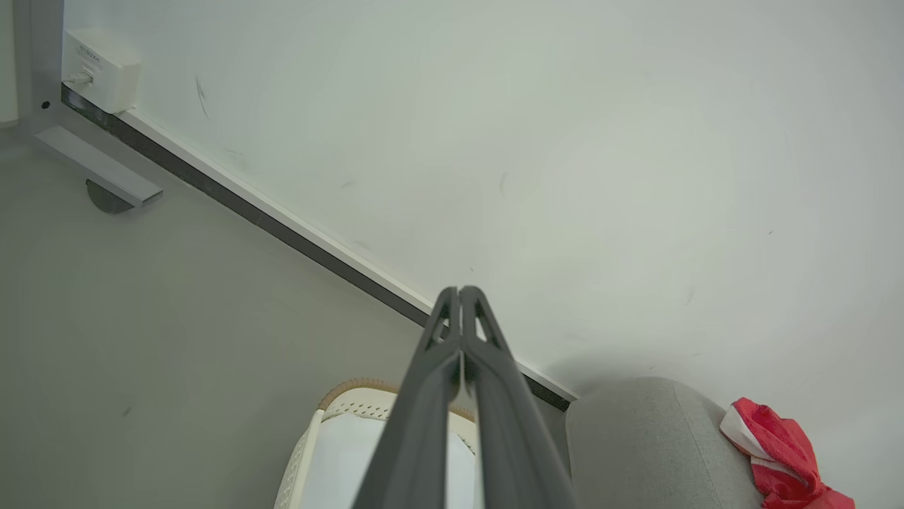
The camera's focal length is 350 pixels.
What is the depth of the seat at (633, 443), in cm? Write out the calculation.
True size ≈ 27.2 cm
Edges: (567, 443), (729, 443)
Apparent size = 729 − 567 = 162 px
Depth = focal length × true size / apparent size = 350 × 27.2 / 162 = 58.8 cm
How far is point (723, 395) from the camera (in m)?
0.833
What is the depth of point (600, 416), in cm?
67.1
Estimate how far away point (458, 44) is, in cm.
47.9
